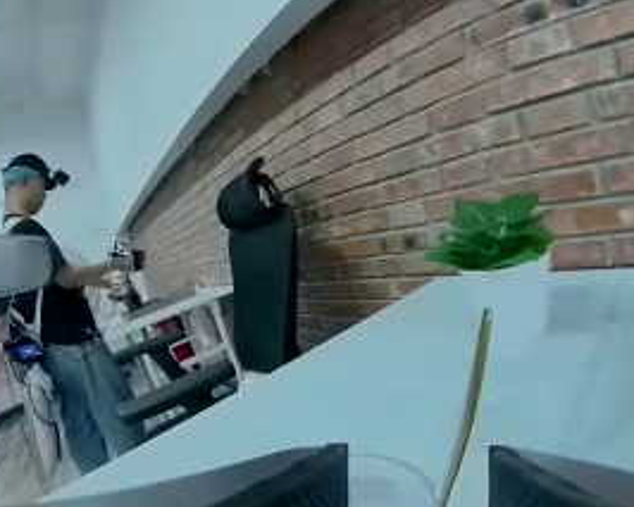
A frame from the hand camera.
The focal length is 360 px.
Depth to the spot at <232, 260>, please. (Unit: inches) 48.4 inches
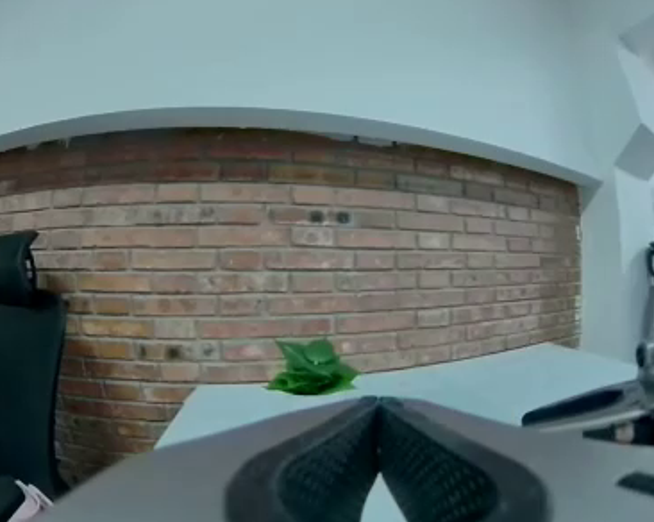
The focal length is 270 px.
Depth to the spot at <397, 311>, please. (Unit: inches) 29.0 inches
